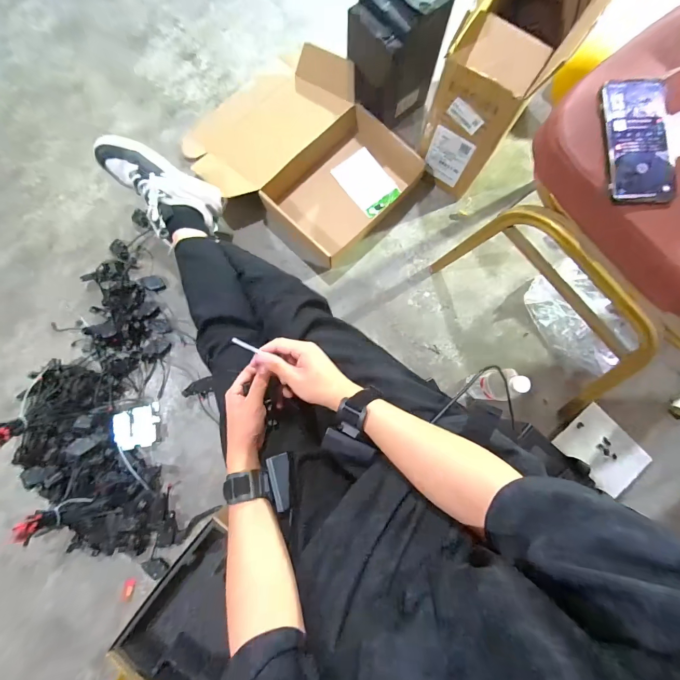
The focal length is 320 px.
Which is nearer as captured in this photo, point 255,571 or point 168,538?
point 255,571

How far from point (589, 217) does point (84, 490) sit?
114.3 centimetres

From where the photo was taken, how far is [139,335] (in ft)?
2.821

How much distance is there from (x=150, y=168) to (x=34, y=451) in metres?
0.730

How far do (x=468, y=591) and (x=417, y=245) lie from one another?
2.703 feet

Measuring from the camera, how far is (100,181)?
95.8 cm

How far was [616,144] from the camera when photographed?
16.03 inches

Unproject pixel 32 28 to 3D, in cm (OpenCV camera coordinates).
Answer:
(-96.3, -97.5, 100.9)

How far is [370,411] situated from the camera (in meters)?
0.392

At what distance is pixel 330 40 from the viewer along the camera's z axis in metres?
1.104

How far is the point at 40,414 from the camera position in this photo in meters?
0.787

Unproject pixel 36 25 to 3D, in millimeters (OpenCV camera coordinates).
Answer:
(-954, -990, 1013)

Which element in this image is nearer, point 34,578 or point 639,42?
point 639,42

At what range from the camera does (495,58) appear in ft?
1.946

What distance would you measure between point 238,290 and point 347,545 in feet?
1.478

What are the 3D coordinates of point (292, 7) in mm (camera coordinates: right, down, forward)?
(-150, -1051, 1017)

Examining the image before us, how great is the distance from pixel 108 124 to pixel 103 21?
38.9 cm

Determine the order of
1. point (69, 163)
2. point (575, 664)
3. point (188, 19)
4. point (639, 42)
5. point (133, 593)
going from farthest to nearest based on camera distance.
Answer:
point (188, 19), point (69, 163), point (133, 593), point (639, 42), point (575, 664)

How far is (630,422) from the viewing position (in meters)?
0.805

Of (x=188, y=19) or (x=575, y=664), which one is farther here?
(x=188, y=19)

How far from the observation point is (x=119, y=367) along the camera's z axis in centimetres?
84.8

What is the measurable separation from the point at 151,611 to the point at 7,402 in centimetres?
68.1

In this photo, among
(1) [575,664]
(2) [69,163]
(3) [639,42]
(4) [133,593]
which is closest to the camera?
(1) [575,664]
